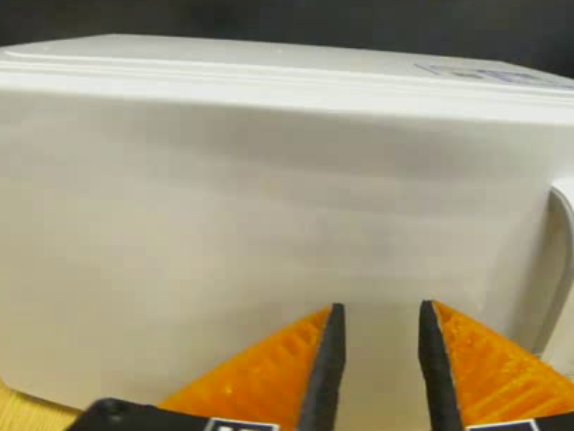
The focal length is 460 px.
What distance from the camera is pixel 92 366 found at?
8.25 inches

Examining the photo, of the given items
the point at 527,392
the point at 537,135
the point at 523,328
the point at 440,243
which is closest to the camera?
the point at 527,392

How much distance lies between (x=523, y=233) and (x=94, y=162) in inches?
6.55

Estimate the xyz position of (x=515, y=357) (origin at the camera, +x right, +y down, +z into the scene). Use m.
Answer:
(0.058, 0.048, 0.108)

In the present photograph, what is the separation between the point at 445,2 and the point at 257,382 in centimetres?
55.9

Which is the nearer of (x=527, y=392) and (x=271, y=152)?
(x=527, y=392)

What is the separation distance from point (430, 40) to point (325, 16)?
141mm

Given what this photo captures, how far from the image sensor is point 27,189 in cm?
16.2

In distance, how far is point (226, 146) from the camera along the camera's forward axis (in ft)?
0.490

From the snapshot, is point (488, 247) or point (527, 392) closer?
point (527, 392)

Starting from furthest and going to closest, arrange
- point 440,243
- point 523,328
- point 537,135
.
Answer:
1. point 523,328
2. point 440,243
3. point 537,135

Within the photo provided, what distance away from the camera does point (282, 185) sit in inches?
6.06

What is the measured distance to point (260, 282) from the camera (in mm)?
175

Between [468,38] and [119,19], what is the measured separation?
458mm

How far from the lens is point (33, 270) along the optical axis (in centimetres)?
18.0

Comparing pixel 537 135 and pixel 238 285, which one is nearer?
pixel 537 135

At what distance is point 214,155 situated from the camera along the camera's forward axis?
0.151 metres

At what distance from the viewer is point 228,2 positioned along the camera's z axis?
497mm

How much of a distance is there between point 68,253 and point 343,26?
46.6 centimetres

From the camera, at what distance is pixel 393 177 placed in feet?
0.495

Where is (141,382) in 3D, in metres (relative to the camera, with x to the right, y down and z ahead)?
(-0.077, 0.098, 0.210)

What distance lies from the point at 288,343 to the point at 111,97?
0.108 metres

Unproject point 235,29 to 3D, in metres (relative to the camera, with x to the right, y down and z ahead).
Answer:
(-0.071, -0.252, 0.510)
